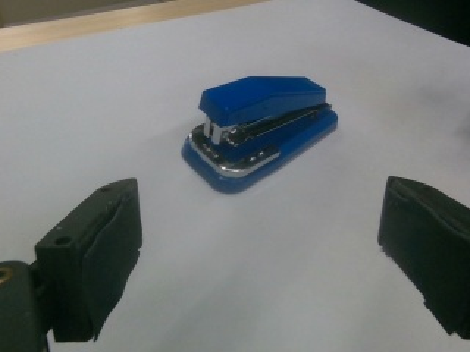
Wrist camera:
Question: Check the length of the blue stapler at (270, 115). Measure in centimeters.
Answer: About 11.3 cm

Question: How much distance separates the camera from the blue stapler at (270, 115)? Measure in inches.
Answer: About 8.4 in

